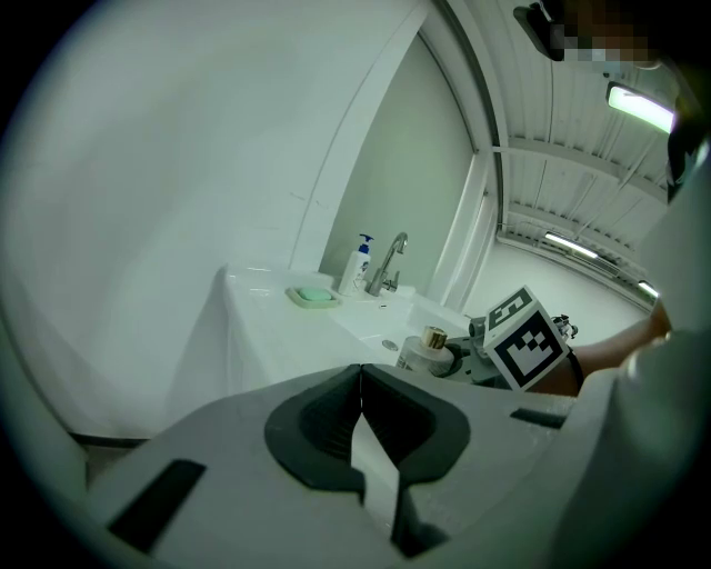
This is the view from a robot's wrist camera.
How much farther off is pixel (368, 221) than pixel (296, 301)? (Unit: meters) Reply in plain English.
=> Pixel (368, 221) is farther by 0.398 m.
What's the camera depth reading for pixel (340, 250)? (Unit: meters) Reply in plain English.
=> It's 0.730 m away.
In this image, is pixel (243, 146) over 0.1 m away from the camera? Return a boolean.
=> True
